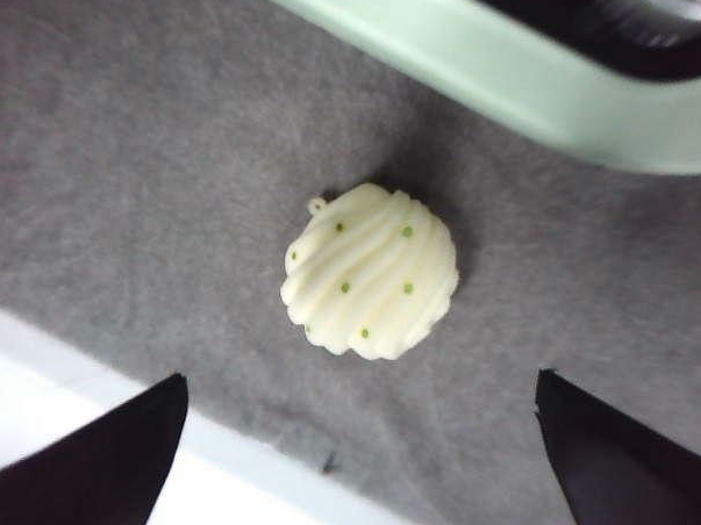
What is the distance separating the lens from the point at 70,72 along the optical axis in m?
0.183

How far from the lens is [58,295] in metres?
0.201

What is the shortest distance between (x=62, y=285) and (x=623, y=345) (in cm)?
20.3

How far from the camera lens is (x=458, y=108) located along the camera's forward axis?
6.69 inches

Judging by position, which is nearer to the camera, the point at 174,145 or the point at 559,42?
the point at 559,42

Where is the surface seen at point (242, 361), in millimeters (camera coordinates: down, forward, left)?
(37, 197, 40)

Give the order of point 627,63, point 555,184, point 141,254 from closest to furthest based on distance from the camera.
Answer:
point 627,63 < point 555,184 < point 141,254

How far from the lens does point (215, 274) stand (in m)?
0.192

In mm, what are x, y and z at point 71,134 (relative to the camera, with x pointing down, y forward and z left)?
(-45, 188, 98)

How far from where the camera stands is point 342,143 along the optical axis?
17.7 cm

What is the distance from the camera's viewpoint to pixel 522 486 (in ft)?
0.631

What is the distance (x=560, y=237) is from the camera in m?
0.173

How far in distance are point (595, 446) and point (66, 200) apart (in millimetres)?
186

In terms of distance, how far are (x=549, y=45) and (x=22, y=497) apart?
12.5cm

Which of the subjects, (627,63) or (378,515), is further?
(378,515)

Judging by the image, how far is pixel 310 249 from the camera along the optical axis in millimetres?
161

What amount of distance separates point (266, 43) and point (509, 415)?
153mm
